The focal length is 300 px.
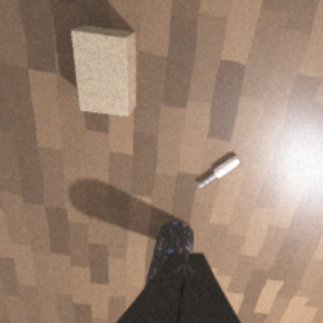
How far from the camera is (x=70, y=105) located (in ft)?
1.216

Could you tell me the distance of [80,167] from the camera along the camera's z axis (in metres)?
0.414

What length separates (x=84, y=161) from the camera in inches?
16.10

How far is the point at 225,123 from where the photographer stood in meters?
0.347

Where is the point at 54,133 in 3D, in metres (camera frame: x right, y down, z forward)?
(-0.123, -0.034, 0.394)

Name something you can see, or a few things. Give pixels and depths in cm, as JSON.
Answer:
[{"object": "box", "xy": [105, 70], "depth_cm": 30.5}, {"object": "plug", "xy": [221, 171], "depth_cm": 36.9}]

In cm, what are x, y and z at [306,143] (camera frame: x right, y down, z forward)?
(17.9, -2.2, 34.2)

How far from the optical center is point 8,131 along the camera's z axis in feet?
1.321

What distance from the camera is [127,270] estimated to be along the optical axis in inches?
19.97

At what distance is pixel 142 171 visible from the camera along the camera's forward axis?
0.402 metres

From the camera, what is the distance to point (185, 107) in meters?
0.347
